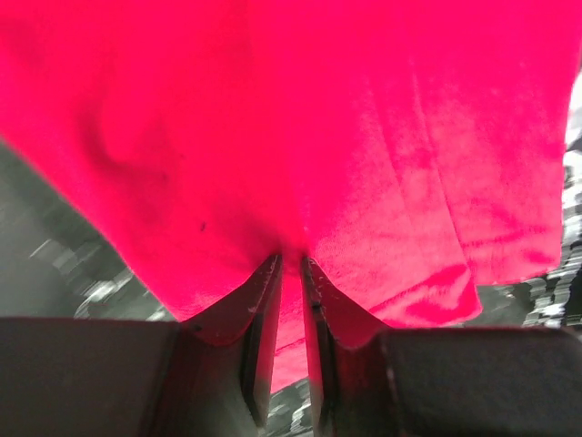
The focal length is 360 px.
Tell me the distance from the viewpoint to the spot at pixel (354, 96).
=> 4.7in.
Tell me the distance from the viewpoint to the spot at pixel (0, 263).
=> 5.0in.
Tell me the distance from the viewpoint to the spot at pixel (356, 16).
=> 4.2in.
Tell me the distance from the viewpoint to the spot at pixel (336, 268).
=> 5.9in.
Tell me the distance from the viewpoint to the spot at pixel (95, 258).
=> 5.3in.
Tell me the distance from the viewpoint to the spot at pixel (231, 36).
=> 4.1in.
